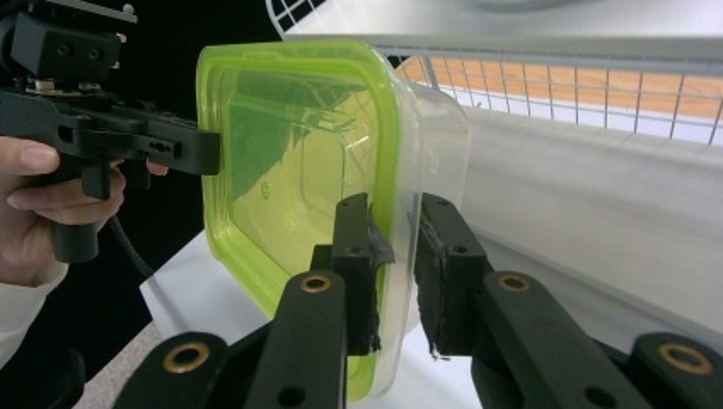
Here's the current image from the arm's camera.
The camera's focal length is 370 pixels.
Q: Point (89, 328) is further than point (645, 58) by how much?
A. 25.5 centimetres
B. 65.5 centimetres
C. 104.9 centimetres
D. 40.9 centimetres
A: C.
Q: Need depth of point (212, 104) from the camera.
A. 126.8 centimetres
B. 67.5 centimetres
C. 19.1 centimetres
D. 36.0 centimetres
A: C.
Q: Depth to point (621, 311), please.
A. 11.8 centimetres
B. 56.8 centimetres
C. 5.3 centimetres
D. 25.8 centimetres
A: D.
Q: What is the distance between the camera and point (534, 387)?
A. 2.4 centimetres
B. 1.1 centimetres
C. 10.3 centimetres
D. 4.9 centimetres
A: D.
Q: Point (717, 242) or point (682, 353), farther from camera?
A. point (717, 242)
B. point (682, 353)
A: A.
